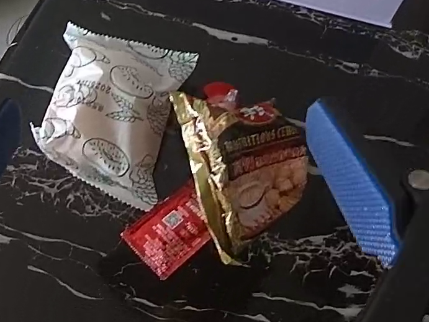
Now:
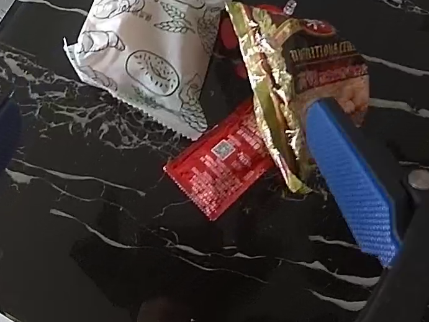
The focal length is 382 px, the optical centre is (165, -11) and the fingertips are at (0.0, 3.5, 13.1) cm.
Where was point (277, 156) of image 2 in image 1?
[212, 234]
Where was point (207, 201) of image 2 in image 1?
[158, 263]
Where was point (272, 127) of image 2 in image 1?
[208, 209]
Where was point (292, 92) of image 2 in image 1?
[226, 180]
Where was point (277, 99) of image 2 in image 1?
[213, 184]
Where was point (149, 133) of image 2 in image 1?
[109, 203]
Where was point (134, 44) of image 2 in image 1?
[88, 133]
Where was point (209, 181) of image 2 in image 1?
[160, 247]
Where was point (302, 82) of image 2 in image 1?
[237, 169]
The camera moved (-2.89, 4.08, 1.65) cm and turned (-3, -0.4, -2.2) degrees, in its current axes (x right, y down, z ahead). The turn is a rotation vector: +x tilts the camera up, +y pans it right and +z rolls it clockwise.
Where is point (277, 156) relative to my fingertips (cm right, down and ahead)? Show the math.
Match in image 1: (212, 234)
Lens distortion: large, but it mostly cancels out here
Corrected for the turn = (212, 234) rotated by (3, 0.4, 2.2) degrees = (204, 208)
Parallax in x = 204 - 277 = -73 px
Pixels from centre = 204 - 165 = 39 px
Depth = (focal length * move right - pixels from centre * move ahead) / parallax = (382 * (-2.89) - 39 * 1.65) / (-73) = (-1103.98 - 64.35) / (-73) = -1168.33 / (-73) = 16.0 cm
Right of the camera ≈ 5.2 cm
Down from the camera ≈ 7.7 cm
From the fingertips = (right, down, depth) - fingertips = (5.2, 7.7, 16.0) - (0.0, 3.5, 13.1) = (5.2, 4.2, 2.9) cm
Between the fingers? no
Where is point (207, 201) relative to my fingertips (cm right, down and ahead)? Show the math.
Match in image 1: (158, 263)
Lens distortion: too large to triangulate
Estimated depth ≈ 16.7 cm
Right of the camera ≈ 2.1 cm
Down from the camera ≈ 10.4 cm
From the fingertips = (right, down, depth) - fingertips = (2.1, 10.4, 16.7) - (0.0, 3.5, 13.1) = (2.1, 6.9, 3.6) cm
Between the fingers? no
